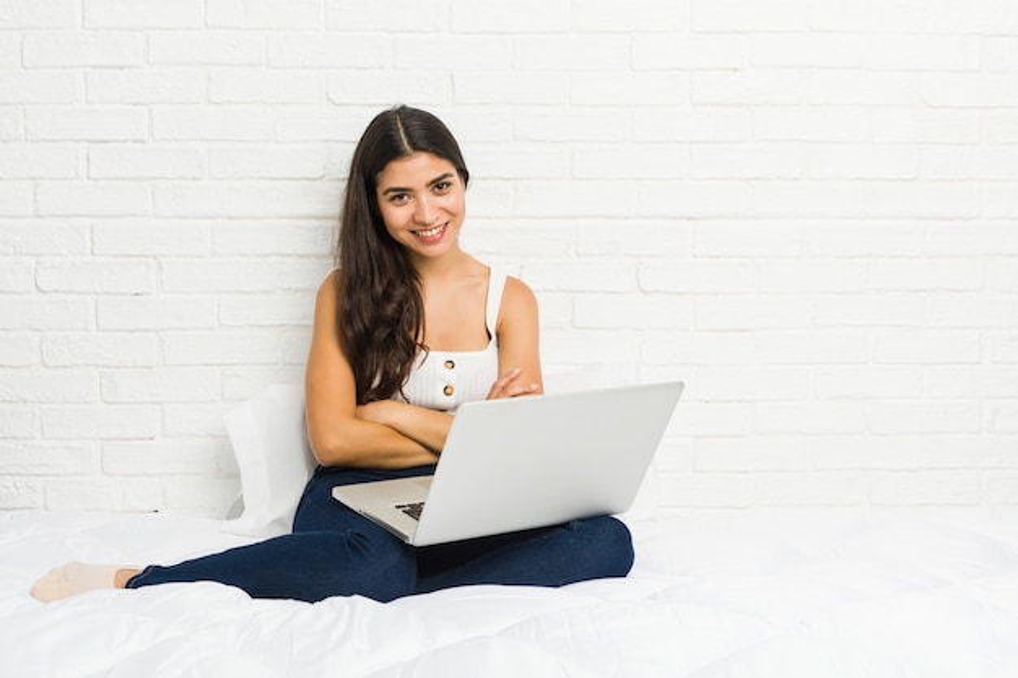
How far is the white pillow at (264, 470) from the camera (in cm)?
210.7
